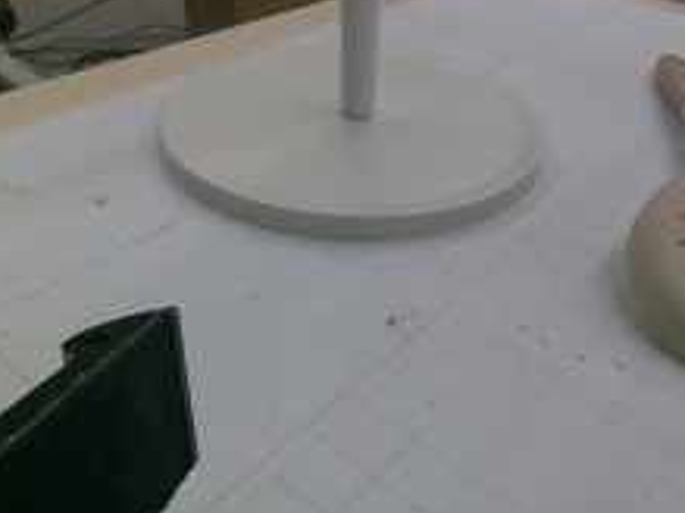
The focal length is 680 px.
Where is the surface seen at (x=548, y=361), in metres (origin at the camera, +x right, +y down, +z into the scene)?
(0.078, 0.040, 0.248)

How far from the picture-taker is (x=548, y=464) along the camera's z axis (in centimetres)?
21.1

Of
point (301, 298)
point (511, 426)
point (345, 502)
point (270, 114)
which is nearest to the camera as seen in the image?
point (345, 502)

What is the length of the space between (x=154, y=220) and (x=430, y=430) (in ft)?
0.546

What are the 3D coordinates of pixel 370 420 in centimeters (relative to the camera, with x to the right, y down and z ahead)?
(1.0, 5.5, 22.8)

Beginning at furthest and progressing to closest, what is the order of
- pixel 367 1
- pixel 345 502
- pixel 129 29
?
1. pixel 129 29
2. pixel 367 1
3. pixel 345 502

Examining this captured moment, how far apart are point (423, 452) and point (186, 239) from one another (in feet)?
0.492

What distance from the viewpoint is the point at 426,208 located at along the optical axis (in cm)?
31.1

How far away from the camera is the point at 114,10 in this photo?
2.345 meters

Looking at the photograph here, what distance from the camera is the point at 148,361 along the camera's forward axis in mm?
86

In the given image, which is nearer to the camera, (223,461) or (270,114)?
(223,461)

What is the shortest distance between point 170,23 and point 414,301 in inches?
87.13

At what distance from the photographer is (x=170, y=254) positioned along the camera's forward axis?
11.91 inches

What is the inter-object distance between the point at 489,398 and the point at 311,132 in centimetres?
18.9

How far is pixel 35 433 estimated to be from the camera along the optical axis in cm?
6.5

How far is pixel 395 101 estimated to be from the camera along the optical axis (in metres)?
0.401

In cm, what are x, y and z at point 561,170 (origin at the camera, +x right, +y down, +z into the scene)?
(12.0, -4.7, 36.2)

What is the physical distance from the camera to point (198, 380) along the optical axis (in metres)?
0.244

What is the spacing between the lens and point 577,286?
284 mm

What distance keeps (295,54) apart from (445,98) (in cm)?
10.7

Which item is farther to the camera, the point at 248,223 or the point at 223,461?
the point at 248,223

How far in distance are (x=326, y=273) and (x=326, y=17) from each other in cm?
32.9

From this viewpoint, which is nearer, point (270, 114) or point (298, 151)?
point (298, 151)
